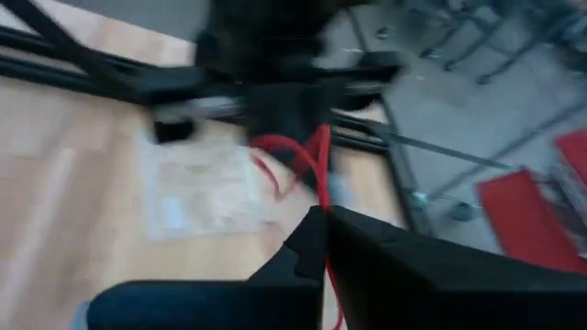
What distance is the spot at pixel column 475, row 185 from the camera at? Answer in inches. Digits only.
52.4
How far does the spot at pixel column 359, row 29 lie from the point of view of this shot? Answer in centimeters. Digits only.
276.1
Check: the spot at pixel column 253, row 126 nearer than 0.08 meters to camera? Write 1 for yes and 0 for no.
0
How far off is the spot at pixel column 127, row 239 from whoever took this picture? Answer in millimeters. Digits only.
343
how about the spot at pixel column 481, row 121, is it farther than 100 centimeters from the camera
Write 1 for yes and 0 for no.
1
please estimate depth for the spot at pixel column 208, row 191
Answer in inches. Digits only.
16.5
